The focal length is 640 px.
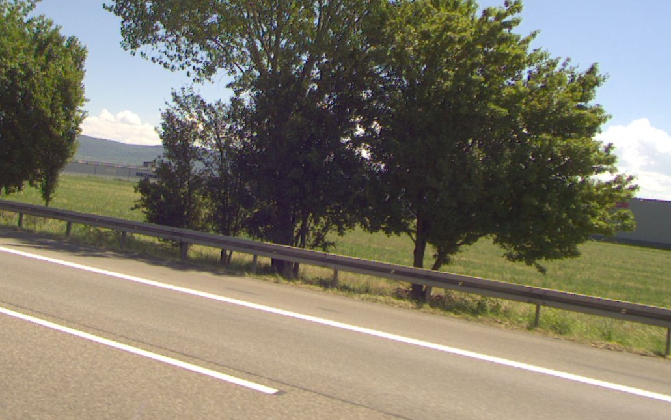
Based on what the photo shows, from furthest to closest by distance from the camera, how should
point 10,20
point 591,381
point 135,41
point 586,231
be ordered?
point 10,20 > point 135,41 > point 586,231 > point 591,381

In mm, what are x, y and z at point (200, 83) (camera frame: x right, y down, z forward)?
(-4079, -3681, 19040)

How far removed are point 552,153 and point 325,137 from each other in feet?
20.7

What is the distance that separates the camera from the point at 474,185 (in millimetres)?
17084

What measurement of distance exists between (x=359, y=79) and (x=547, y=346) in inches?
384

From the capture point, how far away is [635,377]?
8.95 metres

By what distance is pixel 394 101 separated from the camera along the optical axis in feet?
58.5

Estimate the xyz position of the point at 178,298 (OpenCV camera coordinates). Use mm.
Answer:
(-2402, 1308, 9617)

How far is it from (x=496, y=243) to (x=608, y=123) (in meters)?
4.28

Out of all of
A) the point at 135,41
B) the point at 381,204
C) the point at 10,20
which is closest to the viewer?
the point at 381,204

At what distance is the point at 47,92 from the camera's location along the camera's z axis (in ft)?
81.1

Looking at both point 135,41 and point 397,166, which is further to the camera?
point 135,41

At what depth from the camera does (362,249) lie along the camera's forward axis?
46.2 meters

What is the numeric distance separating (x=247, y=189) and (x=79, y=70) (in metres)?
13.5

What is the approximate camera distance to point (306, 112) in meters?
18.3

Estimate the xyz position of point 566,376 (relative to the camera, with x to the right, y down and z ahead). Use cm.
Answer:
(282, 198, 859)

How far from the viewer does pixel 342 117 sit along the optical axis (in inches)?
740

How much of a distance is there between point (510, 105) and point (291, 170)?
5.97 m

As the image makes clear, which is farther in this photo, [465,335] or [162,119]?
[162,119]

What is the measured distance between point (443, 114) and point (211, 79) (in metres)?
8.62

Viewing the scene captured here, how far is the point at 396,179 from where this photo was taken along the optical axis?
60.2 feet

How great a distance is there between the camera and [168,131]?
2081 centimetres

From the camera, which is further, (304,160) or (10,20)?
(10,20)
